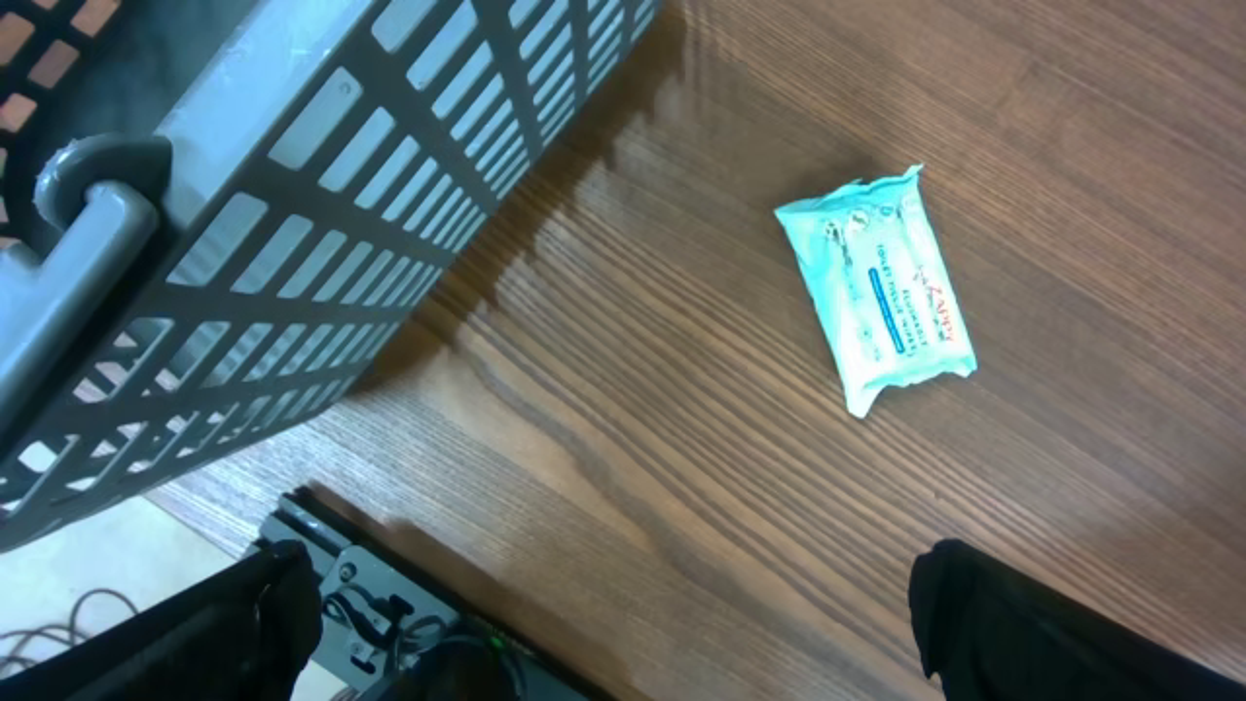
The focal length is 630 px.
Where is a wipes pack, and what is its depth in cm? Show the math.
Location: (859, 232)
Edges: (846, 185), (918, 381)
Apparent size = √((918 − 846)² + (381 − 185)²) = 209 px
Actual size ≈ 11.5 cm
Distance from the camera = focal length × actual size ÷ apparent size = 630 × 11.5 ÷ 209 = 34.7 cm
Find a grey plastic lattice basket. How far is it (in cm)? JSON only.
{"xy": [222, 289], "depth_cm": 15.8}
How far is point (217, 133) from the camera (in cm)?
12.8
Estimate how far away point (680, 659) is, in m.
0.372
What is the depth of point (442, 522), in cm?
37.7
